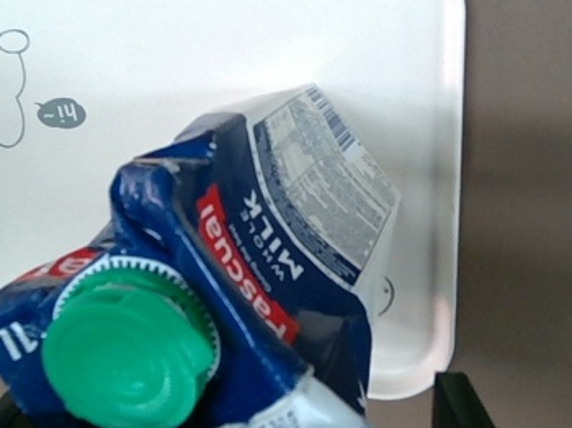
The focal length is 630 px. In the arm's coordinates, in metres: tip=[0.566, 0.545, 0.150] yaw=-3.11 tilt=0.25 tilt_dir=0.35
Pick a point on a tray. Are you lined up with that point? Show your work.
Tray: at (160, 41)
Going straight down, the gripper lands at: (342, 219)
Gap right in the picture ≈ -0.091 m
Gap up in the picture ≈ 0.088 m
Picture right, in the arm's axes = (cos(yaw), sin(yaw)) = (cos(-3.11), sin(-3.11)) = (-1.000, -0.032)
Picture up, in the arm's axes = (-sin(yaw), cos(yaw)) = (0.032, -1.000)
Move = gap right · picture right + gap up · picture up = -0.091 · (-1.000, -0.032) + 0.088 · (0.032, -1.000) = (0.094, -0.085) m
New position = tip + move = (0.566, 0.545) + (0.094, -0.085) = (0.660, 0.460) m
Distance to move = √(0.094² + (-0.085)²) = 0.127 m
Lined up (within 0.02 m)? 0.127 ≥ 0.02, so no
